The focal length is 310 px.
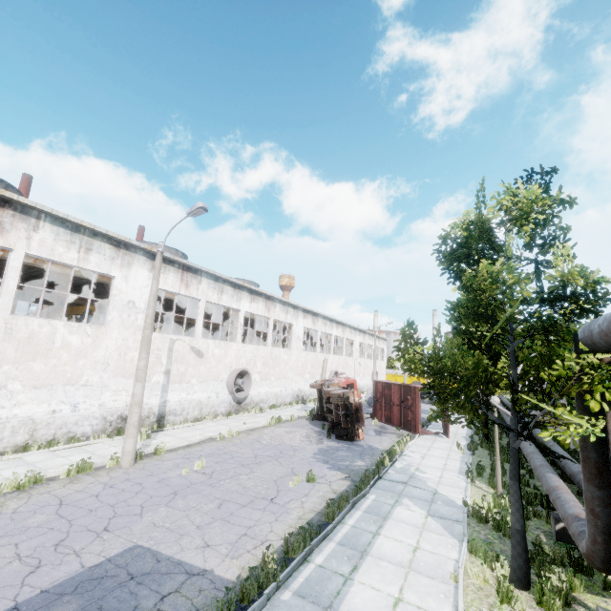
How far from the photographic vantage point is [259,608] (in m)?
5.29

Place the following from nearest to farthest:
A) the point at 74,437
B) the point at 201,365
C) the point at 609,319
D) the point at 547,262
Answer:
the point at 609,319 → the point at 547,262 → the point at 74,437 → the point at 201,365

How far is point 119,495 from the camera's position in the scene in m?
9.19

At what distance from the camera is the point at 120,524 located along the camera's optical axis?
25.2 ft

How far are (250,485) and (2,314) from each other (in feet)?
38.2

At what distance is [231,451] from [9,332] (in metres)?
10.3

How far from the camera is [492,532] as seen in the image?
8461 mm

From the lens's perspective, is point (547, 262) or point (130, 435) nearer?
point (547, 262)

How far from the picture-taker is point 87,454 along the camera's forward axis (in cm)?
1253

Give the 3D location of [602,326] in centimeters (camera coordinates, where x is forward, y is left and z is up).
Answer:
(461, -449, -31)

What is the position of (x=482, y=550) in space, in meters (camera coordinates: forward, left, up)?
(6.96, -4.03, -5.58)

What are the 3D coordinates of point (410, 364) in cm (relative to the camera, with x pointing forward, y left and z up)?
(746, -255, -143)

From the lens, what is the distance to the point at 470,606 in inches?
225

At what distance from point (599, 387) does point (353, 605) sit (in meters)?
5.87

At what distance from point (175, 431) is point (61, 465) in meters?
6.18

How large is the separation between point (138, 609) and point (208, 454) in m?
8.57

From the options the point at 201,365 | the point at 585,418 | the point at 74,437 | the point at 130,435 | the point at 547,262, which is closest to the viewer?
the point at 585,418

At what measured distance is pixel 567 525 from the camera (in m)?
6.95

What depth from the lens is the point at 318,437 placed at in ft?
58.6

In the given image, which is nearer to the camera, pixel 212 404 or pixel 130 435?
pixel 130 435

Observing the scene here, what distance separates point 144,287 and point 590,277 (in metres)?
18.5

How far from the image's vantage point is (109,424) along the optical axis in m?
15.3

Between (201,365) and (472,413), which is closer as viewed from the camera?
(472,413)
